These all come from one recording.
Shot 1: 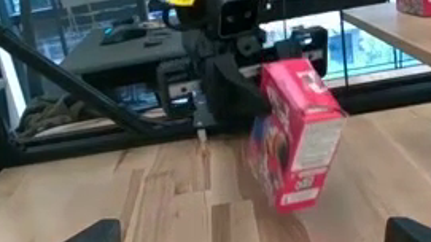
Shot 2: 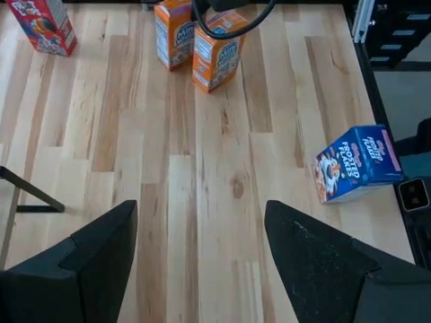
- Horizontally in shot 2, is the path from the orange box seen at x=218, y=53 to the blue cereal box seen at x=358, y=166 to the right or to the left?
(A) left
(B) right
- B
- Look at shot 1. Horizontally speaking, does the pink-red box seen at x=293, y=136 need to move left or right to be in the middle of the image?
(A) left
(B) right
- A
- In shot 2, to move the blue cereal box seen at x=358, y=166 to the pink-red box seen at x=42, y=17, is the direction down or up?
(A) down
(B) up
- B
